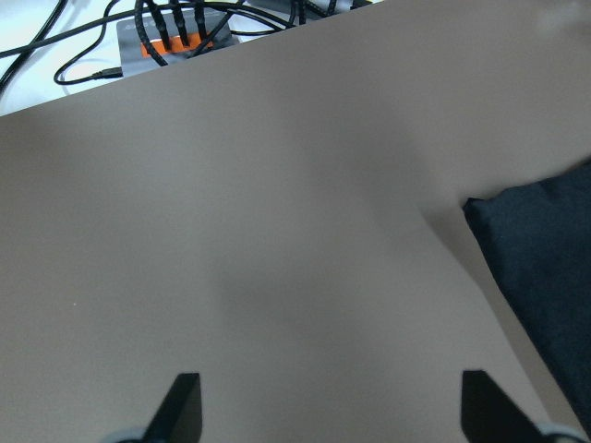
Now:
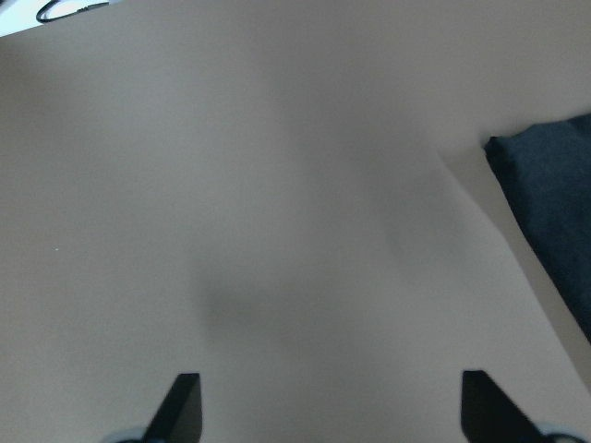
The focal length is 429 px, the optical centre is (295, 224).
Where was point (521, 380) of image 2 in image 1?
hidden
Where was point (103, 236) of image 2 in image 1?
[117, 295]
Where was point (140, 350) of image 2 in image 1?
[151, 402]
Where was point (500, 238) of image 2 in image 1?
[476, 293]
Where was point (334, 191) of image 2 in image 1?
[326, 250]
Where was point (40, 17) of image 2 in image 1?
[57, 78]
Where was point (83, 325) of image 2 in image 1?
[99, 379]
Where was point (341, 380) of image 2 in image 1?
[333, 429]
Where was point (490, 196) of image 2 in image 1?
[468, 253]
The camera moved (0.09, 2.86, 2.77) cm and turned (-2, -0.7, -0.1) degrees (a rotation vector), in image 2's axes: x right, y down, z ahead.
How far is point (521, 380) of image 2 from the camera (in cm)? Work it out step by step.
Match in image 1: hidden, so can't triangulate
Depth ≈ 23.8 cm
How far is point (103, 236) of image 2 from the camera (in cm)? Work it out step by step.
Match in image 1: (117, 295)
Lens distortion: small
With the camera's turn undone = (117, 295) rotated by (2, 0.7, 0.1) degrees = (124, 279)
Disparity in y = 279 − 236 = 43 px
Pixels from centre = 279 − 224 = 55 px
Depth = (focal length × move down − pixels from centre × move ahead) / disparity = (429 × 2.86 − 55 × 2.77) / 43 = (1226.94 − 152.35) / 43 = 1074.59 / 43 = 25.0 cm
